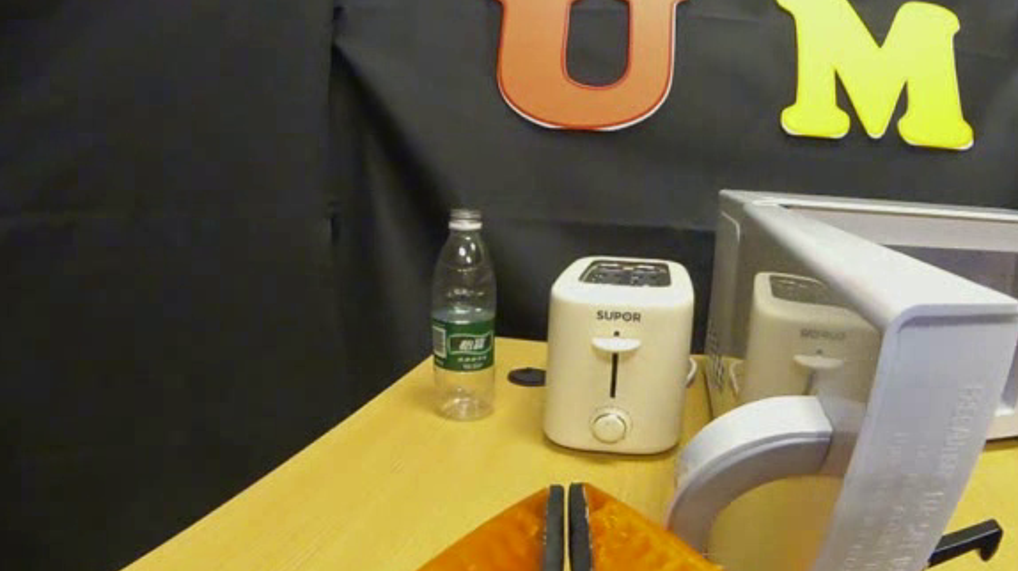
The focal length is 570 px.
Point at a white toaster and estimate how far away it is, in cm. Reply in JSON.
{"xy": [616, 297], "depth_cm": 42.6}
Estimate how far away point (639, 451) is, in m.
0.43
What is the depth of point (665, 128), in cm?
79.9
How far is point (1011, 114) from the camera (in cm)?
72.8
